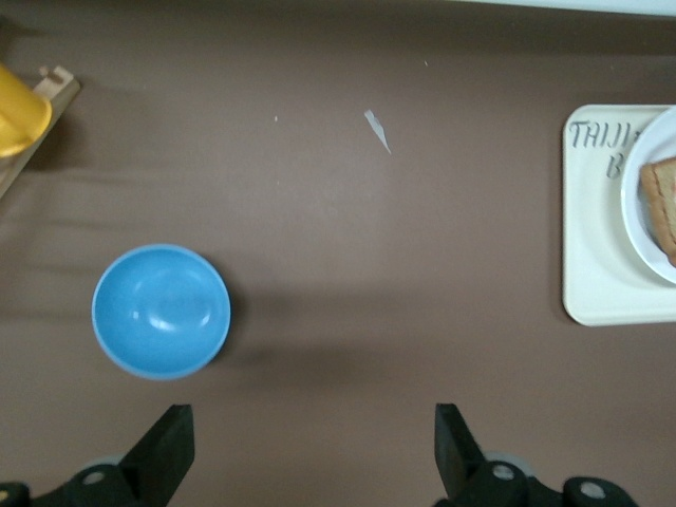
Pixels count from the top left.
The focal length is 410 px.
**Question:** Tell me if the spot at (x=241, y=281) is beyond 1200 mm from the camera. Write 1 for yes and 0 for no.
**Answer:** 0

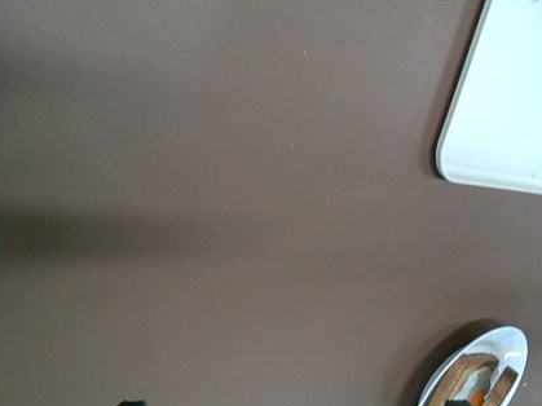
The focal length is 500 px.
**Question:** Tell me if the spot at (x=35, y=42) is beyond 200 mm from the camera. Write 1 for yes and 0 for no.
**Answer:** 1

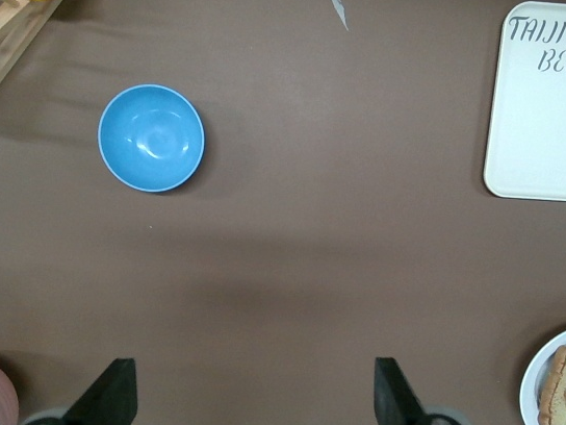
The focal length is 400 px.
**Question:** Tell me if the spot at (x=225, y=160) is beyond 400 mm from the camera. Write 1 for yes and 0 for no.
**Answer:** 1

